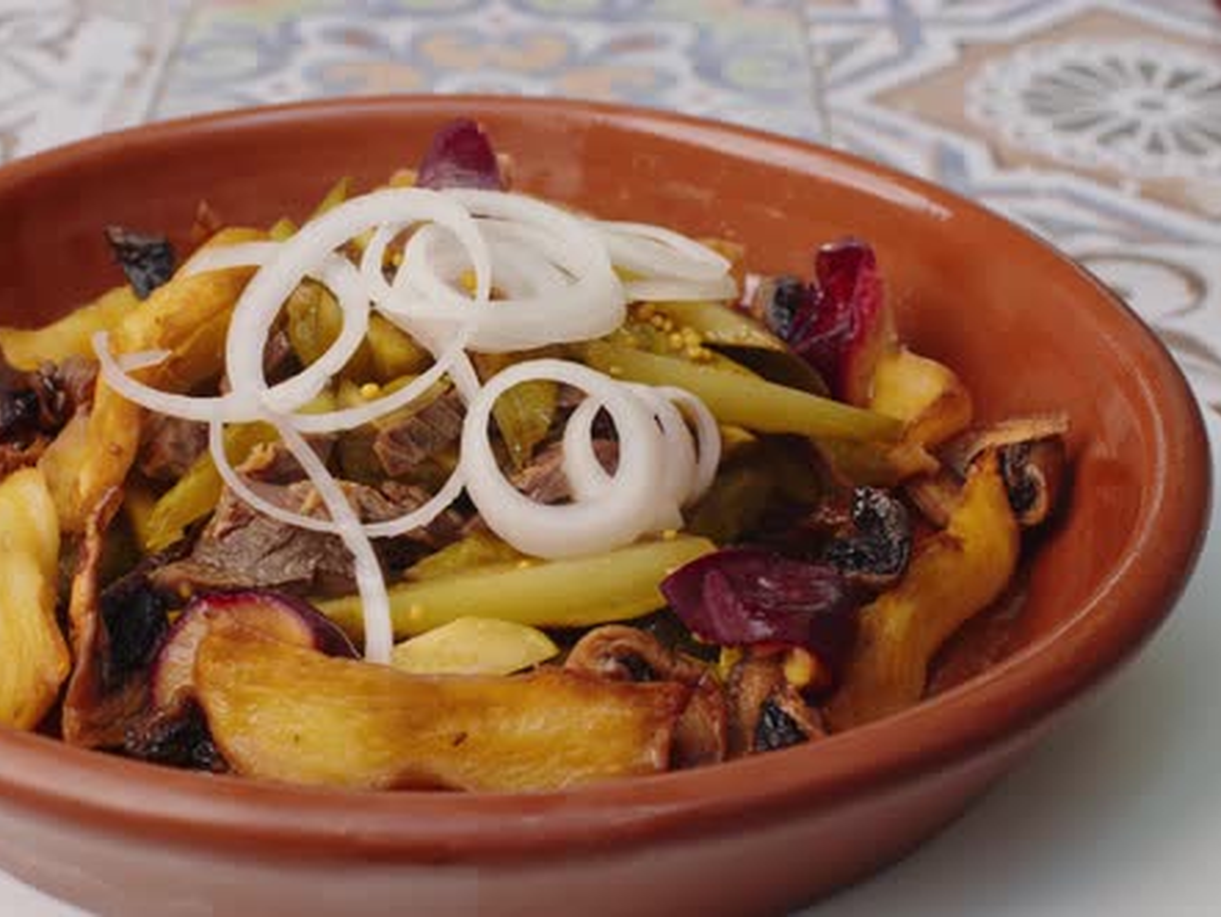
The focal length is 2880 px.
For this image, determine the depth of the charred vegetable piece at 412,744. Relative to the camera, the charred vegetable piece at 412,744 sits at a depth of 392 mm.
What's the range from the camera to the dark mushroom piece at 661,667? From where the picture was taken, the dark mushroom piece at 661,667 is about 419 mm away.
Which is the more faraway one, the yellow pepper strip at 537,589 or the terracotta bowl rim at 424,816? Out of the yellow pepper strip at 537,589 and the terracotta bowl rim at 424,816, the one further from the camera is the yellow pepper strip.
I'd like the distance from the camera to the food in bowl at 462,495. Along the camera's viewing axis, the food in bowl at 462,495 is 452 mm out.
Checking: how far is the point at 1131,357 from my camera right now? The depth of the point at 1131,357 is 457 mm.
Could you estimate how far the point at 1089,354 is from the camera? The depth of the point at 1089,354 is 468 mm.
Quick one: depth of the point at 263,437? From the look of it, the point at 263,437 is 455 mm from the camera.
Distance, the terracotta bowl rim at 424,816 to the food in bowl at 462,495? The direct distance between the terracotta bowl rim at 424,816 and the food in bowl at 462,495 works out to 99 mm.
